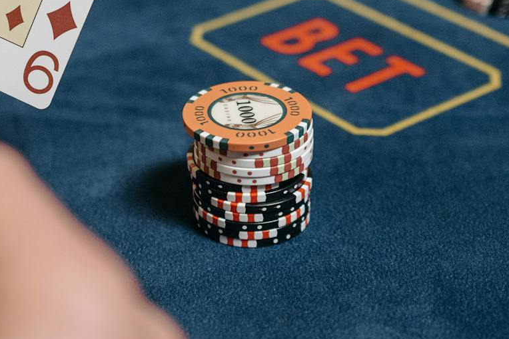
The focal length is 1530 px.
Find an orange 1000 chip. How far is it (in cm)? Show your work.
Location: (247, 116)
Endpoints: (183, 118), (311, 116)
Apparent size = √((311 − 183)² + (118 − 116)²) = 128 px
Physical size ≈ 4.0 cm
Depth = focal length × physical size ÷ apparent size = 1530 × 4.0 ÷ 128 = 47.8 cm
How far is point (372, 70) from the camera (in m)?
0.554
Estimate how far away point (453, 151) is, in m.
0.507
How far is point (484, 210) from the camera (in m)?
0.478
